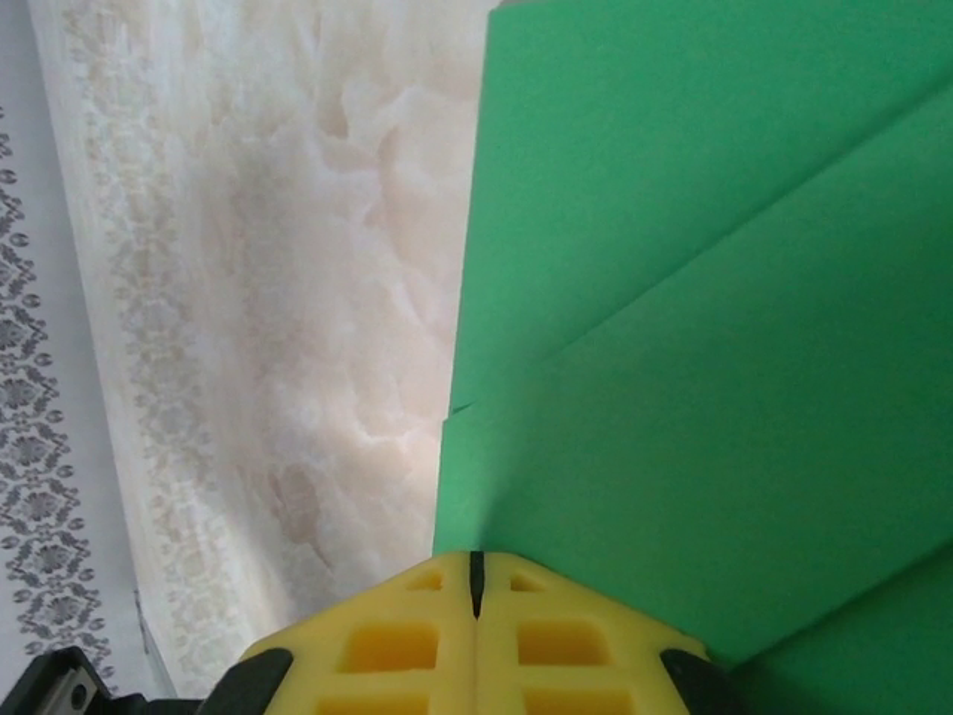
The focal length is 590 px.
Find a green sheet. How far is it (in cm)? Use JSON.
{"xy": [644, 122], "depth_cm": 6.2}
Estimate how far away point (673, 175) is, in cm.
6.1
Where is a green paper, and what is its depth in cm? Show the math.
Location: (730, 461)
Endpoints: (667, 280), (871, 585)
Apparent size = sqrt((871 - 667)**2 + (585 - 280)**2) = 367 px
True size ~ 3.6 cm
Depth = focal length * true size / apparent size = 590 * 3.6 / 367 = 5.8 cm
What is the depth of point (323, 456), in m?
0.149
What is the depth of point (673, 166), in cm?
6.1
